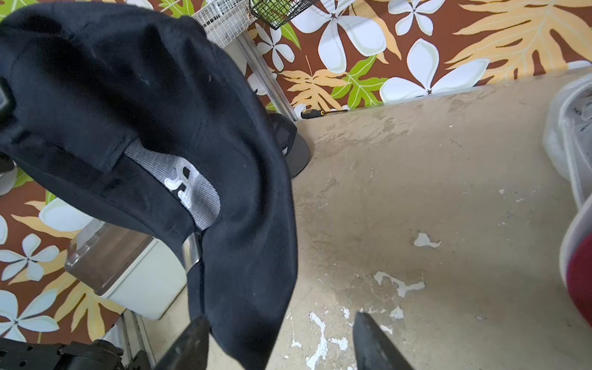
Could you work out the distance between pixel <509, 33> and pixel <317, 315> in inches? 21.1 inches
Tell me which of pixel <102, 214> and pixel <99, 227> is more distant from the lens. pixel <99, 227>
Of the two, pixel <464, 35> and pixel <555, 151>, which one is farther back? pixel <464, 35>
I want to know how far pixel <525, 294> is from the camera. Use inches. 10.2 inches
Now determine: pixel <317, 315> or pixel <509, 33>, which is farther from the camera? pixel <509, 33>
